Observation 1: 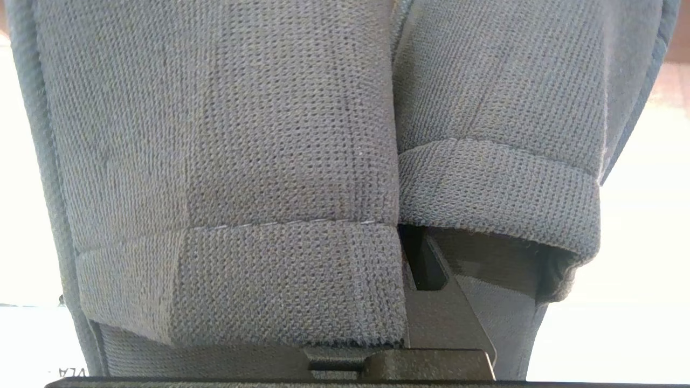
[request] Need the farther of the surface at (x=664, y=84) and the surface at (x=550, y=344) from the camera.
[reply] The surface at (x=664, y=84)
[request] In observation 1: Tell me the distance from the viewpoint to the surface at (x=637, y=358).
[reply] Approx. 634 mm
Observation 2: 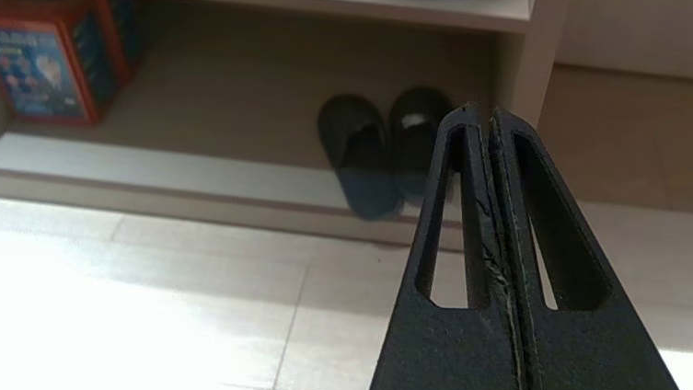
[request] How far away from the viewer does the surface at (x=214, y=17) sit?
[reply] Approx. 1220 mm
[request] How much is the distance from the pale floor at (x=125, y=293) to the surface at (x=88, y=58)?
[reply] Approx. 373 mm
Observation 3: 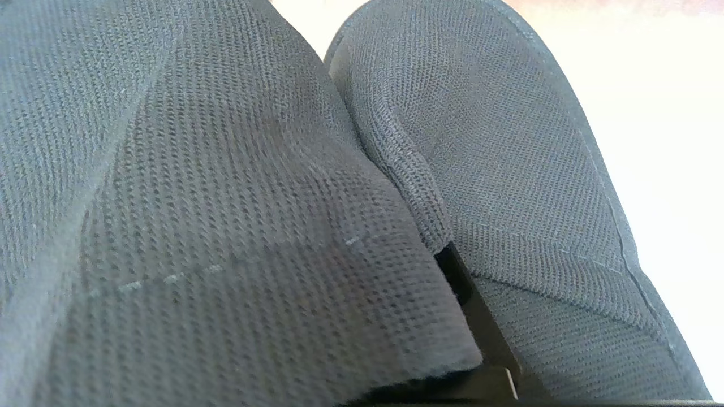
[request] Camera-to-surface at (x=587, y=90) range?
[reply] Approx. 500 mm
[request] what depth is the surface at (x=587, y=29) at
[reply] Approx. 485 mm
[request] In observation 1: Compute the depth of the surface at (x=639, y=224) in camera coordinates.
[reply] Approx. 703 mm
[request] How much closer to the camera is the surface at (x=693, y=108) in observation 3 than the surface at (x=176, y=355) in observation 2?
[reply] 345 mm
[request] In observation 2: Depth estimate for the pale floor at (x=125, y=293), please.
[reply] Approx. 919 mm
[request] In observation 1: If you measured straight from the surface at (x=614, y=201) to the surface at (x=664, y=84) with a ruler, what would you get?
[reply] Approx. 318 mm
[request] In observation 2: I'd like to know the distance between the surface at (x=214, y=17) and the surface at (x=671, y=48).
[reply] Approx. 946 mm
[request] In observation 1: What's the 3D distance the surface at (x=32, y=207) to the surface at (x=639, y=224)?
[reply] Approx. 1235 mm
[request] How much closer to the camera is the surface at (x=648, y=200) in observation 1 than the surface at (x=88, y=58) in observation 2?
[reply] 270 mm
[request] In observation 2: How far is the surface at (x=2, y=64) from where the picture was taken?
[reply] Approx. 970 mm
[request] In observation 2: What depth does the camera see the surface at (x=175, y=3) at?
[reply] Approx. 1245 mm
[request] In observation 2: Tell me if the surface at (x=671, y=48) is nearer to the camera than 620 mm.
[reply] No
